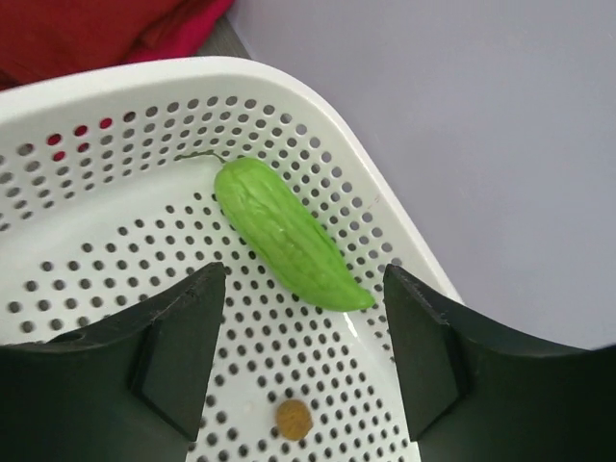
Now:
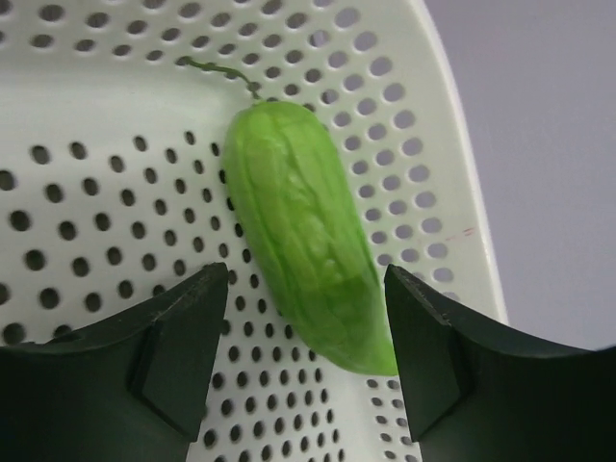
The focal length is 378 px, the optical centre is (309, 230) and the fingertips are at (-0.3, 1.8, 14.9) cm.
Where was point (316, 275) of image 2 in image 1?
[283, 254]
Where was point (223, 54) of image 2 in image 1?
[197, 146]
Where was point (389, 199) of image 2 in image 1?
[328, 193]
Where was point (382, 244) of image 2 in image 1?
[337, 223]
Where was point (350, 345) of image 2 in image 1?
[322, 290]
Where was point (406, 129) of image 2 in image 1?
[318, 148]
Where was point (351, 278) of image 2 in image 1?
[307, 250]
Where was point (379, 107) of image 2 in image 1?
[299, 141]
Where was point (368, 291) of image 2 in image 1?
[323, 255]
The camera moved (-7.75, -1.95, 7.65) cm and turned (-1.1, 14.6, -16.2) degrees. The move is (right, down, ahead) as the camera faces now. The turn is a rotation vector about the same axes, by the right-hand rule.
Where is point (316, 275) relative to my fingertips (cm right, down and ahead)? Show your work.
In image 1: (283, 254)
Lens distortion: small
With the camera's turn undone = (283, 254) rotated by (1.1, -14.6, 16.2) degrees = (179, 225)
Disparity in x = 179 - 316 = -137 px
Pixels from centre = 179 - 309 = -130 px
Depth = (focal length * move right - pixels from centre * move ahead) / disparity = (378 * (-7.75) - (-130) * 7.65) / (-137) = (-2929.5 - (-994.5)) / (-137) = -1935 / (-137) = 14.1 cm
Right of the camera = (x - centre x) * depth / focal length = (316 - 309) * 14.1 / 378 = 0.3 cm
Down from the camera = (y - centre y) * depth / focal length = (275 - 230) * 14.1 / 378 = 1.7 cm
Offset = (right, down, depth) - fingertips = (0.3, 1.7, 14.1) - (-0.3, 1.8, 14.9) = (0.6, -0.1, -0.8) cm
Between the fingers? yes
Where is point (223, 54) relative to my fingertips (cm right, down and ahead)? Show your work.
In image 1: (197, 146)
Lens distortion: small
With the camera's turn undone = (197, 146) rotated by (1.1, -14.6, 16.2) degrees = (115, 83)
Disparity in x = 115 - 223 = -108 px
Pixels from centre = 115 - 309 = -194 px
Depth = (focal length * move right - pixels from centre * move ahead) / disparity = (378 * (-7.75) - (-194) * 7.65) / (-108) = (-2929.5 - (-1484.1)) / (-108) = -1445.4 / (-108) = 13.4 cm
Right of the camera = (x - centre x) * depth / focal length = (223 - 309) * 13.4 / 378 = -3.0 cm
Down from the camera = (y - centre y) * depth / focal length = (54 - 230) * 13.4 / 378 = -6.2 cm
Offset = (right, down, depth) - fingertips = (-3.0, -6.2, 13.4) - (-0.3, 1.8, 14.9) = (-2.7, -8.0, -1.5) cm
Between the fingers? no
